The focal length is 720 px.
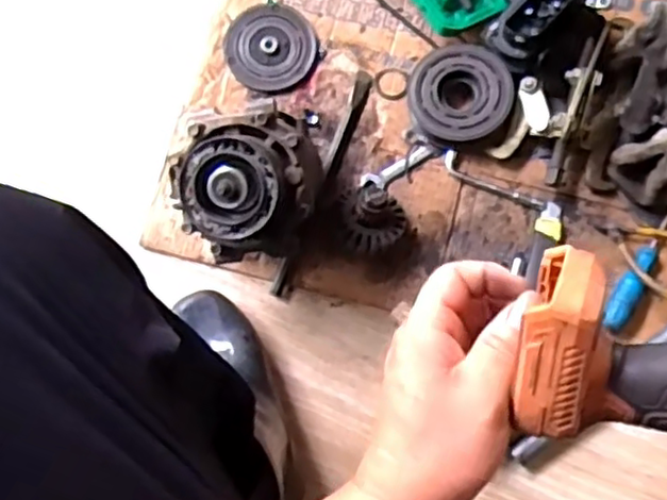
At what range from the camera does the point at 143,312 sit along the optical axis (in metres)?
0.386

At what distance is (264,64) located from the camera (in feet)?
2.749

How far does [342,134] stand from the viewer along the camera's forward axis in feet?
2.684

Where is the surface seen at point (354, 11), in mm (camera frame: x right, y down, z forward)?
(25, -285, 853)

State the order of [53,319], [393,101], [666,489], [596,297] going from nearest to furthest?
[596,297]
[53,319]
[666,489]
[393,101]

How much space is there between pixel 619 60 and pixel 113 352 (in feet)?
2.084

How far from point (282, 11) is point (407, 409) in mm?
642

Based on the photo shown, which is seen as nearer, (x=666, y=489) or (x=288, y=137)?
(x=288, y=137)

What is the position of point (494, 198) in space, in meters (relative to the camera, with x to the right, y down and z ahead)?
(0.178, -0.057, 0.788)

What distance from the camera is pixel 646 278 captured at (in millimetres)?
722

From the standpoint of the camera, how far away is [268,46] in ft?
2.759

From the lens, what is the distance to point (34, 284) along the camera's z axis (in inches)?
13.57

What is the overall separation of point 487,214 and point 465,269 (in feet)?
1.461

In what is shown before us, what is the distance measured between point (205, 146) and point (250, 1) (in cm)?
31.5

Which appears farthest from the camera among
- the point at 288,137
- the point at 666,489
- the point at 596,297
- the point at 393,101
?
the point at 393,101

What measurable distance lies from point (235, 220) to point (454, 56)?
33.1cm

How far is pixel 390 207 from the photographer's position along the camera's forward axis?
2.476 feet

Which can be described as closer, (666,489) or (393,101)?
(666,489)

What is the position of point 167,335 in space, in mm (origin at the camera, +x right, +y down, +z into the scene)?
(-89, 46, 388)

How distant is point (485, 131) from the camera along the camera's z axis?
0.778 metres

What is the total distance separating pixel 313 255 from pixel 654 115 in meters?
0.403

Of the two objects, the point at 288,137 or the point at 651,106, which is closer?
the point at 288,137

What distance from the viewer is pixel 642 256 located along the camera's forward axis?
746 millimetres
